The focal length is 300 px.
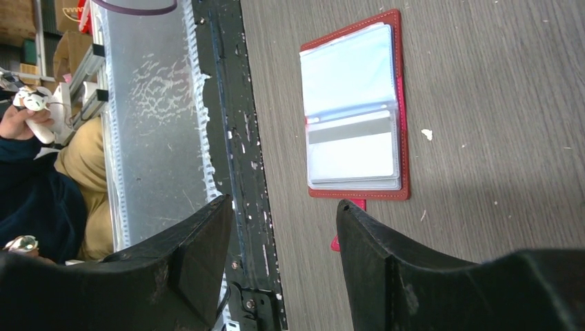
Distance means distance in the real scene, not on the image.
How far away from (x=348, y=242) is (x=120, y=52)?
0.731m

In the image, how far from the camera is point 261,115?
14.27 inches

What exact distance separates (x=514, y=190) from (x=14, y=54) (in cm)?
422.7

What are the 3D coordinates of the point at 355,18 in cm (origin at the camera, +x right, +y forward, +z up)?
(6.1, 27.2, 13.8)

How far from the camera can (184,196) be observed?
1.598 feet

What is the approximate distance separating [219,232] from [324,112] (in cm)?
19.1

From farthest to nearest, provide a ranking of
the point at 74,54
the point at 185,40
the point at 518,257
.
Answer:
the point at 74,54
the point at 185,40
the point at 518,257

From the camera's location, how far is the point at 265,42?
35.3cm

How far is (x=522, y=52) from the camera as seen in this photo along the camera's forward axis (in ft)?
0.630

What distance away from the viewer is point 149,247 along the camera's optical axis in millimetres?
86

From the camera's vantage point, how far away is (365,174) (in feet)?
0.842

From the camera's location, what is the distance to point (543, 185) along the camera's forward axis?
0.187 meters

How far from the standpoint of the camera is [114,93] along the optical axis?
0.693 meters

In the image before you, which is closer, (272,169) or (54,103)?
(272,169)

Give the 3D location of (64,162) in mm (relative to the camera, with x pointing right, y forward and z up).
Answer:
(-682, 896, 21)

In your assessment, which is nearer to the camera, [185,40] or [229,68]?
[229,68]

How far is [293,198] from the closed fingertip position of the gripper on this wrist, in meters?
0.182

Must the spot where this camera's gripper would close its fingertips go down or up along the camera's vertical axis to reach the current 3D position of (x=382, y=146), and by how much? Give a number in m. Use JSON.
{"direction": "up", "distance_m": 0.037}

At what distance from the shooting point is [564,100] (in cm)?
17.9

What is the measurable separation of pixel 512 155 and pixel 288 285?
0.252m

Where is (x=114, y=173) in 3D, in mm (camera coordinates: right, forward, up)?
(-415, 706, -10)

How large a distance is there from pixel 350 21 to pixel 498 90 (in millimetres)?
141

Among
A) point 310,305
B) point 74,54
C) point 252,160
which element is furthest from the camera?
point 74,54

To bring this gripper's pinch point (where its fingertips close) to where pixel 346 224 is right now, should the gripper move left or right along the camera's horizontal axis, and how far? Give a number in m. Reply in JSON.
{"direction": "right", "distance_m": 0.027}

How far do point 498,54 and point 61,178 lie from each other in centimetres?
108.7

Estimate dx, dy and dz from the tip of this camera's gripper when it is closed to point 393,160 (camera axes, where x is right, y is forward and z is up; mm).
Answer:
(87, 91, 25)

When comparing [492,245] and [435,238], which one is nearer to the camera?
[492,245]
